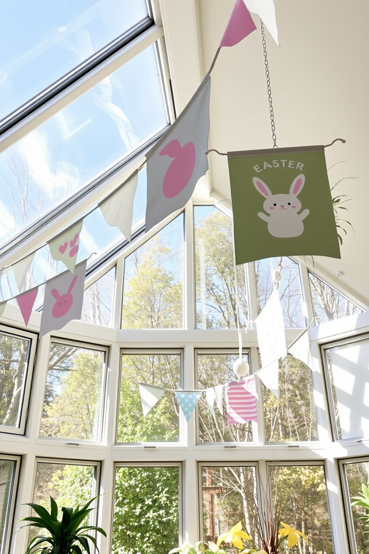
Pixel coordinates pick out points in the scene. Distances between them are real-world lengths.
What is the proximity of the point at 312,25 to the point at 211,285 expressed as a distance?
11.1 ft

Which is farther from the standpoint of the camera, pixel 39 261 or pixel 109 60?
pixel 39 261

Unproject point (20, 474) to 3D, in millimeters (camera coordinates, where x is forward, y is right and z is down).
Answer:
(4367, -1530, 1835)

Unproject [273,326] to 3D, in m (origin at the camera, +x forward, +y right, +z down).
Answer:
(3.69, 0.70, 0.39)

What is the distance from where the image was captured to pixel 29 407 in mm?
4613

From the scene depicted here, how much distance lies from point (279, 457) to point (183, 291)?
217 centimetres

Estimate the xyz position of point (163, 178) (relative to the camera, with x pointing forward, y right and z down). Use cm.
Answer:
(179, -8, -37)

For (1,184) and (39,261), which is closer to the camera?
(1,184)

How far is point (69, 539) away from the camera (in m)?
3.62

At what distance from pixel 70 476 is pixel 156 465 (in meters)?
0.87

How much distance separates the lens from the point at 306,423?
200 inches

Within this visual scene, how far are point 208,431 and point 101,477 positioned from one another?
1.21m

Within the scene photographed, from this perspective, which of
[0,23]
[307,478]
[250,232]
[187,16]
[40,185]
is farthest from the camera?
[307,478]

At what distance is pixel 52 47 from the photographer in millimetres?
3121

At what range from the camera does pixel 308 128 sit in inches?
148

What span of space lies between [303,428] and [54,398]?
105 inches

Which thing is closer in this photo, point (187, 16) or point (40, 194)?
point (187, 16)

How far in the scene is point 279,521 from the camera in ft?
14.4

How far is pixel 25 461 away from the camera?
4367mm

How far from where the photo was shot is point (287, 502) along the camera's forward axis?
4.76m

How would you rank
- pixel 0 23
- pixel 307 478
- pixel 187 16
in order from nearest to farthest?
pixel 0 23 < pixel 187 16 < pixel 307 478

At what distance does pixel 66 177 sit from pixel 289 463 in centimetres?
365

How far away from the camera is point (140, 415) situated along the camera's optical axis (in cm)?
513
